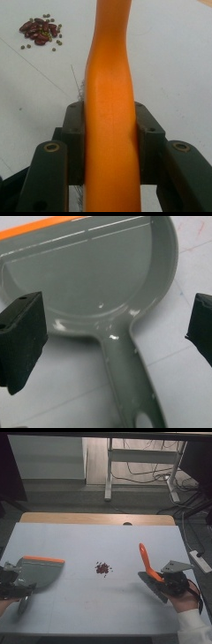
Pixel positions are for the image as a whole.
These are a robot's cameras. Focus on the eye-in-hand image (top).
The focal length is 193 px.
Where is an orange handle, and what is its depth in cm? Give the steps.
Pixel: (110, 101)
Edge pixels: (84, 106), (134, 106)
Apparent span = 134 - 84 = 50 px
Real span ≈ 2.4 cm
Depth = focal length * real span / apparent span = 193 * 2.4 / 50 = 9.3 cm
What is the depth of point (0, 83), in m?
0.220
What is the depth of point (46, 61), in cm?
24.2
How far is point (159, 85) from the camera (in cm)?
23.3
